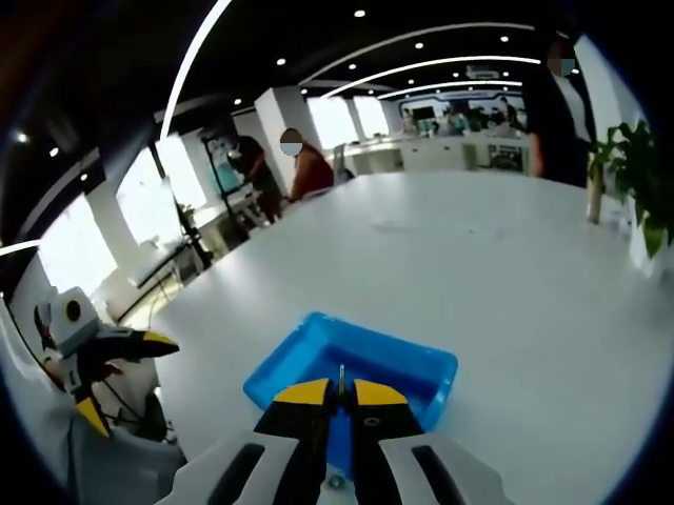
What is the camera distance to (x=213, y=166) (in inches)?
59.59

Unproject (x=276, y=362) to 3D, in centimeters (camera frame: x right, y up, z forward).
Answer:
(-6.7, -9.8, 21.8)

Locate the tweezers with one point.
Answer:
[341,385]

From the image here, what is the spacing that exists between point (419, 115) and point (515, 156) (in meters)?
2.42

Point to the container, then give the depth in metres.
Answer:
[317,327], 0.254 metres

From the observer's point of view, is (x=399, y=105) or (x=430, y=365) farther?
(x=399, y=105)

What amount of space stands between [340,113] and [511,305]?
235.78 inches

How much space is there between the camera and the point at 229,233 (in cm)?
255.6

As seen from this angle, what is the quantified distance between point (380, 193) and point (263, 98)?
153.97 inches

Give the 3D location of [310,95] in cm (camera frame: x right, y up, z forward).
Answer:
(-67.6, 407.9, 395.3)

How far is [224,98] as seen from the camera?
8.532ft

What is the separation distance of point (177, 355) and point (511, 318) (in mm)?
556

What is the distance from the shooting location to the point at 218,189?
65.17 inches

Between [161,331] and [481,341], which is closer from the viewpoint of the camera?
[481,341]

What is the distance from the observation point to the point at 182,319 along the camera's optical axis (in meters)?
0.44

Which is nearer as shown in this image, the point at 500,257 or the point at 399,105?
the point at 500,257

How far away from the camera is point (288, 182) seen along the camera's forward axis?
402.4 centimetres

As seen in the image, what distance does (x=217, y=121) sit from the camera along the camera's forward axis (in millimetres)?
1280

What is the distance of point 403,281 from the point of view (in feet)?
1.11
